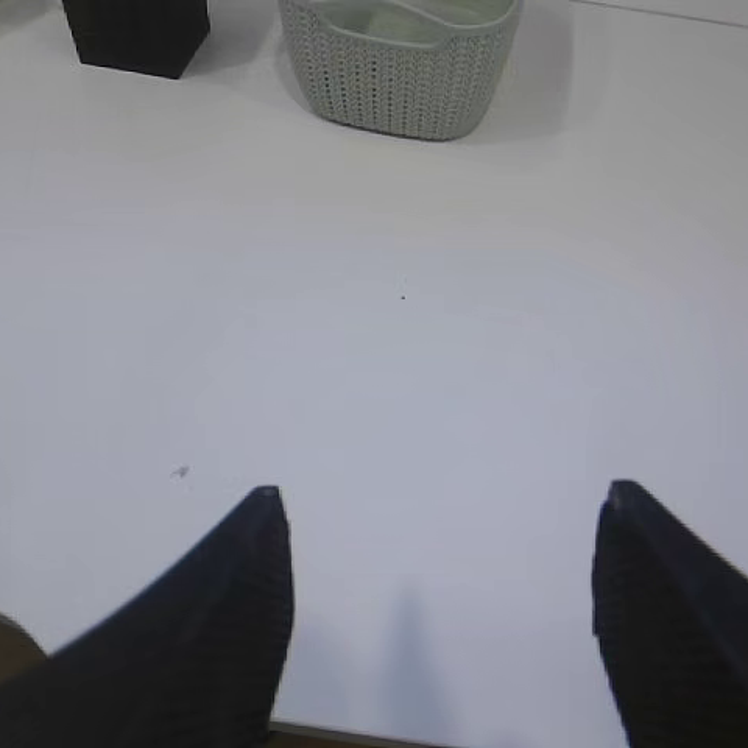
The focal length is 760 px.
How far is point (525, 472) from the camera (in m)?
0.37
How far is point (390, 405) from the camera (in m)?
0.39
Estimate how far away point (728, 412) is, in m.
0.40
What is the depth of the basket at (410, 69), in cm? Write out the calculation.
True size ≈ 13.4 cm
Opposite edges: (295, 70), (501, 70)
Size in the image = 501 - 295 = 206 px
Distance from the camera = focal length · true size / size in the image = 760 · 13.4 / 206 = 49.4 cm
